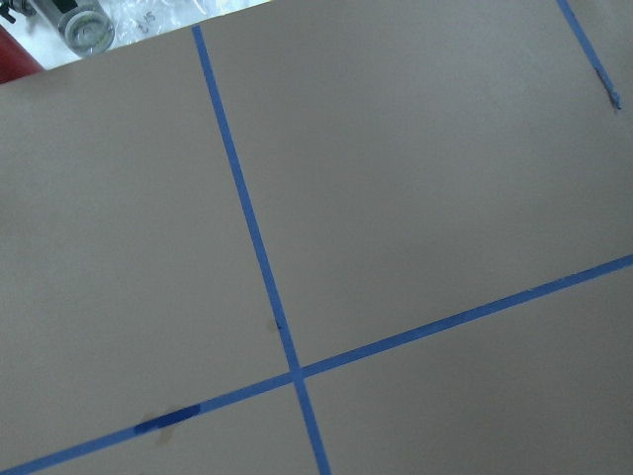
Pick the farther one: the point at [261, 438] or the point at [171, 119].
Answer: the point at [171, 119]
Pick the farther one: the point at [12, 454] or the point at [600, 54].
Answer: the point at [600, 54]
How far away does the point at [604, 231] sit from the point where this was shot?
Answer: around 451mm
